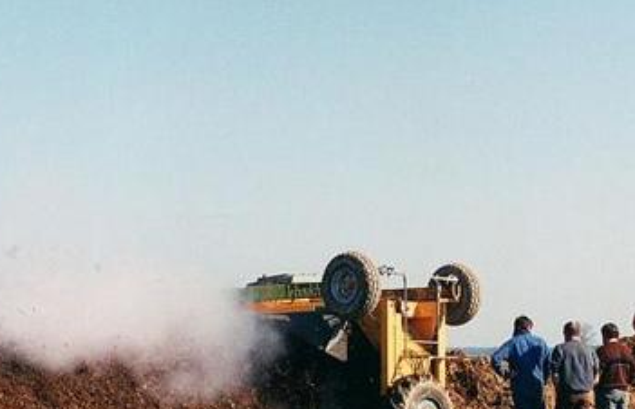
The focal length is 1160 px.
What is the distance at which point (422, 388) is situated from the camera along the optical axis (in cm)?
1824

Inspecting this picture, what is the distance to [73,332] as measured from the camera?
704 inches

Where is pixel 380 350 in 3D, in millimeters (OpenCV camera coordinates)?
(1030, 2371, 18711)

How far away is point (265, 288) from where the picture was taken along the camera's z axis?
2072 cm

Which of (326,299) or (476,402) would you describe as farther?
(476,402)

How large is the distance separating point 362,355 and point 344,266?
60.9 inches

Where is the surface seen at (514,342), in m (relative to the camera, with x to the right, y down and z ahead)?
(2.95, 2.07, 17.19)

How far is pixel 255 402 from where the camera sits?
60.2ft

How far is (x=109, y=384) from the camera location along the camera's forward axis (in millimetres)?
17245

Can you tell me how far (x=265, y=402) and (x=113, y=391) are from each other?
2.61 m

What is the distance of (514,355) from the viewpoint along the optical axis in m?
17.1

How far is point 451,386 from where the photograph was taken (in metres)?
23.0

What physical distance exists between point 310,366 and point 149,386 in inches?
111

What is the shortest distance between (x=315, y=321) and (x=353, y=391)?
132 centimetres

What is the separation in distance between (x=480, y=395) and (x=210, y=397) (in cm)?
711

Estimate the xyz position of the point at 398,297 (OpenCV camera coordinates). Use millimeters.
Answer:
(1365, 1566, 19346)

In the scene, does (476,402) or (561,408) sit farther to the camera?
(476,402)

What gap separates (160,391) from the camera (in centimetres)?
1763

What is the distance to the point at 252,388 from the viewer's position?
731 inches

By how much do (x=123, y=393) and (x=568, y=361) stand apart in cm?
661
